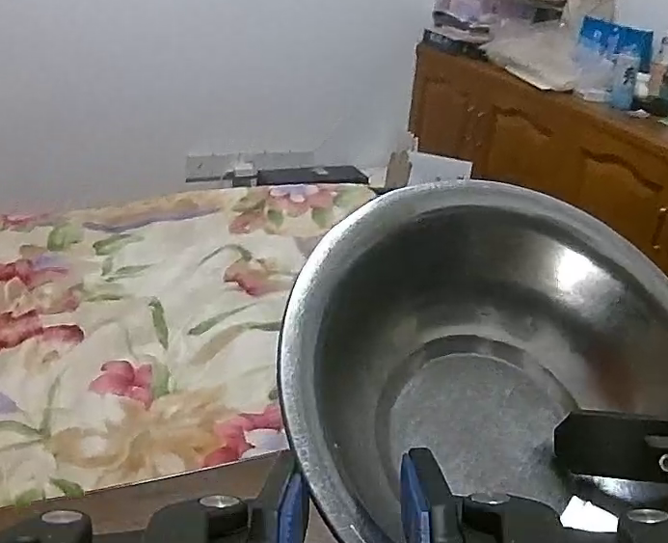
the point at (394, 65) camera range (metres)	2.24
the point at (410, 165) range from camera (metres)	2.16
real distance the point at (334, 120) to the point at (55, 142) (metres)	0.86
dist the point at (394, 65) to the point at (226, 122) (metres)	0.57
